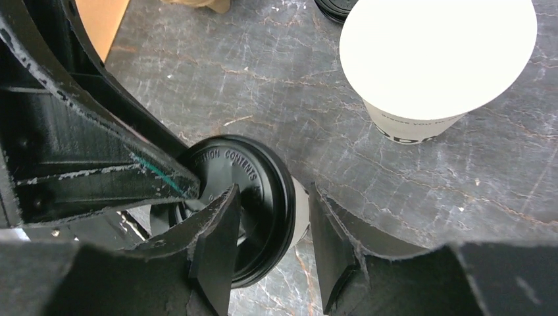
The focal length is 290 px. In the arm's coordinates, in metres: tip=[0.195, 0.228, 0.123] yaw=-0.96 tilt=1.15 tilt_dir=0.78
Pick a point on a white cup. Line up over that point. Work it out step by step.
White cup: pixel (435, 54)
Going straight down, the gripper lands at: (274, 191)
Error right in the picture ≈ 0.084 m
Error up in the picture ≈ 0.066 m
Picture right, in the arm's axes = (cos(yaw), sin(yaw)) = (cos(-0.96), sin(-0.96)) = (0.574, -0.819)
Picture up, in the arm's axes = (-sin(yaw), cos(yaw)) = (0.819, 0.574)
Move = error right · picture right + error up · picture up = 0.084 · (0.574, -0.819) + 0.066 · (0.819, 0.574) = (0.102, -0.031) m
Target = tip + move = (0.195, 0.228) + (0.102, -0.031) = (0.297, 0.197) m
Distance to move = √(0.102² + (-0.031)²) = 0.107 m
Lined up to begin with (within 0.02 m)? 0.107 ≥ 0.02, so no
